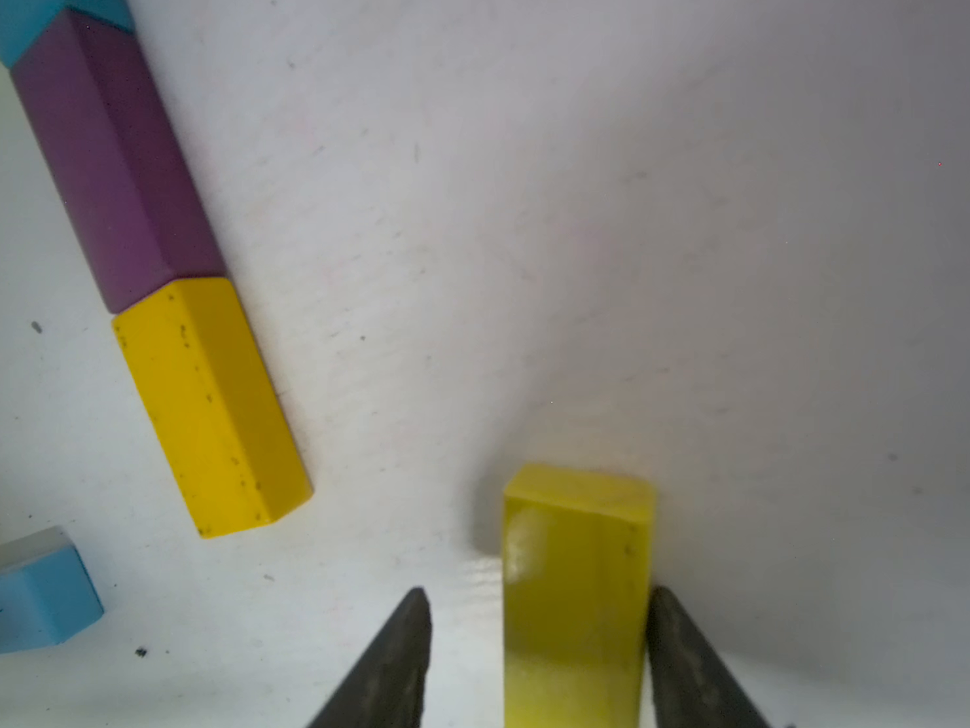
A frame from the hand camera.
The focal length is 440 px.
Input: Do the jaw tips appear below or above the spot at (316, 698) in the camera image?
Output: Above
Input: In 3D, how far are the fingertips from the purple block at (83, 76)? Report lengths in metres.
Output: 0.149 m
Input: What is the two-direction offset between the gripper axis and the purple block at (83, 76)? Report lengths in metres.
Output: Left: 0.101 m, then up: 0.097 m
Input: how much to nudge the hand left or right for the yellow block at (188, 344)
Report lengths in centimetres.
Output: Left: 8.2 cm
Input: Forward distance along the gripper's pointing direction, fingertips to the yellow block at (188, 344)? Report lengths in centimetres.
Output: 3.2 cm
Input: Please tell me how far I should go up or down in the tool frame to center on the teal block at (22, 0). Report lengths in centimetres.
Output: Up: 11.1 cm
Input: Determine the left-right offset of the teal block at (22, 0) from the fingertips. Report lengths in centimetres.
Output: Left: 11.5 cm
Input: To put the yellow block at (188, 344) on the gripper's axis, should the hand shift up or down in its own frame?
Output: Up
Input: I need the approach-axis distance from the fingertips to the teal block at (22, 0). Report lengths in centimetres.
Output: 5.9 cm
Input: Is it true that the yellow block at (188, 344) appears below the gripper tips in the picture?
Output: No
